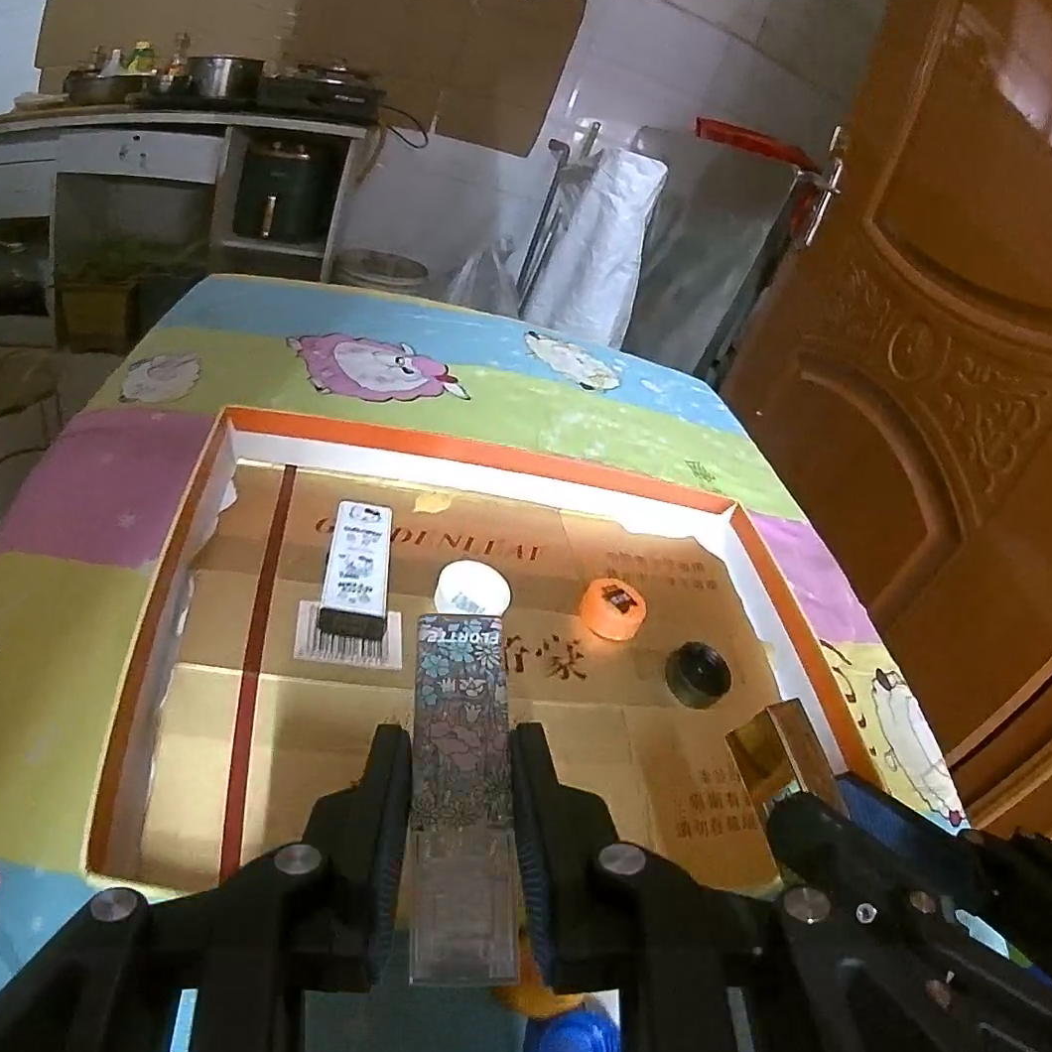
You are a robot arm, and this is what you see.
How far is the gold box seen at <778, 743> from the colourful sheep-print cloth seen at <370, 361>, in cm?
37.5

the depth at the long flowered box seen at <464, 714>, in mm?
121

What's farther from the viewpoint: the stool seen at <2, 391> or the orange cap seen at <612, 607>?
stool

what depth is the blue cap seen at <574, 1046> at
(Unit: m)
0.145

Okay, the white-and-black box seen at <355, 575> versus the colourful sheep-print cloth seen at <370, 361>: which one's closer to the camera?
white-and-black box

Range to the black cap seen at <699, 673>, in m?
0.255

